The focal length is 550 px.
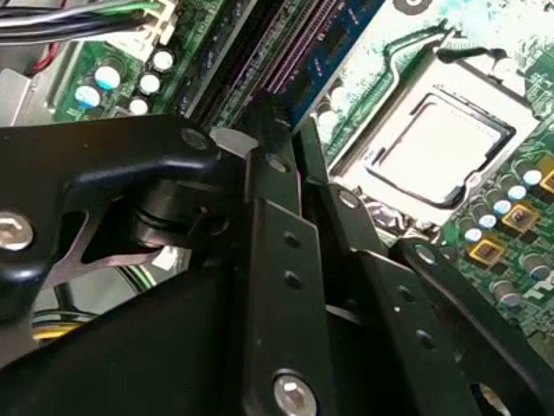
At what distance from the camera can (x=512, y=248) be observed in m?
0.222

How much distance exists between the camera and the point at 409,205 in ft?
0.660

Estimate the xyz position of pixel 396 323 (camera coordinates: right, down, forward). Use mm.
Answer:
(19, 18, 92)

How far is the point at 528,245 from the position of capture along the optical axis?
0.727ft

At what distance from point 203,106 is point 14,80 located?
66 mm

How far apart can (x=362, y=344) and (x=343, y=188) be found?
1.99 inches

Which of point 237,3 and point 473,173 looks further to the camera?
point 473,173

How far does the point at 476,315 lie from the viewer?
11.4 cm

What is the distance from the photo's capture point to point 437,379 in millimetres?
84

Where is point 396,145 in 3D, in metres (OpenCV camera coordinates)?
(0.039, -0.021, 0.187)

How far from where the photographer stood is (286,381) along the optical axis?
71 mm

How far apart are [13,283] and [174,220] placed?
0.048 m

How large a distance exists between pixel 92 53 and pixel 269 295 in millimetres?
117

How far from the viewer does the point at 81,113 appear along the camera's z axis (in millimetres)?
180

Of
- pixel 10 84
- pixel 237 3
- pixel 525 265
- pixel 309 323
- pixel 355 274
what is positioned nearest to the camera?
pixel 309 323

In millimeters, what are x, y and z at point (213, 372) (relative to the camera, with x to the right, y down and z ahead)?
(-9, 22, 75)

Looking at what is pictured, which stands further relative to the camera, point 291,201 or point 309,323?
point 291,201

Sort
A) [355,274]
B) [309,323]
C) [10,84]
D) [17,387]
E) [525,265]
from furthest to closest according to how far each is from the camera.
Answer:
[525,265] > [10,84] > [355,274] > [309,323] > [17,387]

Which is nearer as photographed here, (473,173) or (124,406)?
(124,406)

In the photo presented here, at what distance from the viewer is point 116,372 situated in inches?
2.68

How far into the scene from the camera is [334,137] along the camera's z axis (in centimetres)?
18.6

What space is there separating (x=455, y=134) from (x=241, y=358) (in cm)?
13.7

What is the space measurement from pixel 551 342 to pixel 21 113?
0.240m
